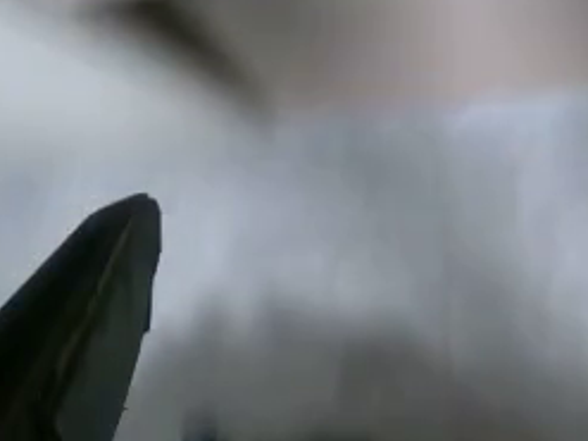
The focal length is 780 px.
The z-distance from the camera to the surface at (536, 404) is 0.702m.
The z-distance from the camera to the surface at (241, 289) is 0.808m.
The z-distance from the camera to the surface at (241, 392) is 0.805m.
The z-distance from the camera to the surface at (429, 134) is 0.749m.
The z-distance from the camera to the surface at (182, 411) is 0.826m.
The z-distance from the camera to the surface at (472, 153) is 0.735m.
